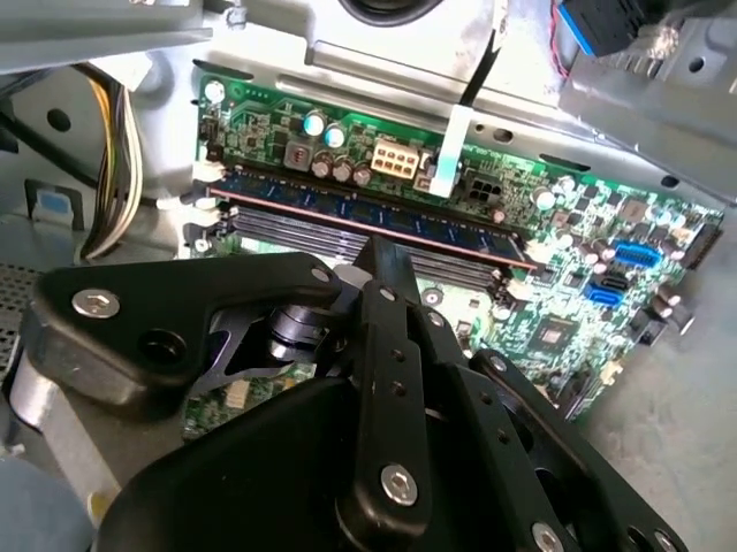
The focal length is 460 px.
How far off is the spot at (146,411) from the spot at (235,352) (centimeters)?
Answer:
3.6cm
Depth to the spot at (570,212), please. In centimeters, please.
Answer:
21.5cm
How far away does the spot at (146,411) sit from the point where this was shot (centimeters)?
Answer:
6.6cm
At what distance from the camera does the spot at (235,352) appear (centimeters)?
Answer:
10.2cm
